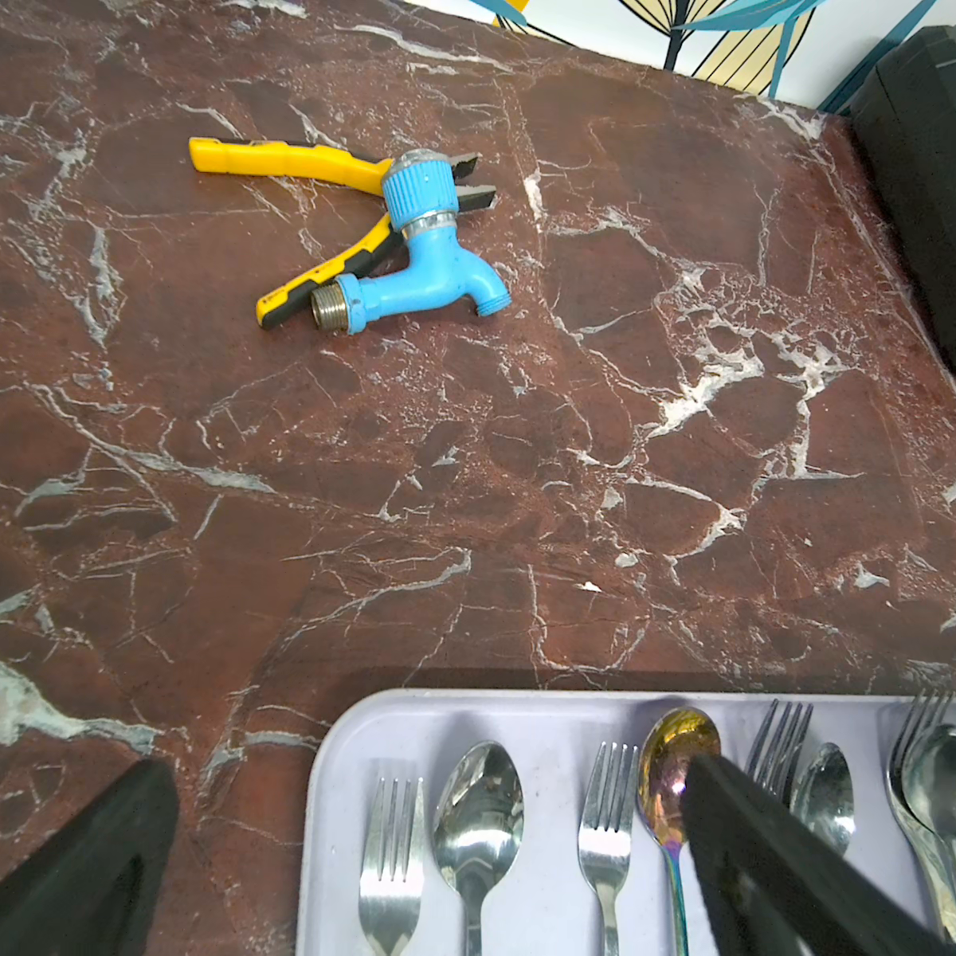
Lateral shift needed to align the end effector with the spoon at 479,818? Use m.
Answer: right by 0.020
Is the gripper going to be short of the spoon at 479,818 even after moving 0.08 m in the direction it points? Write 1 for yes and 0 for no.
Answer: 0
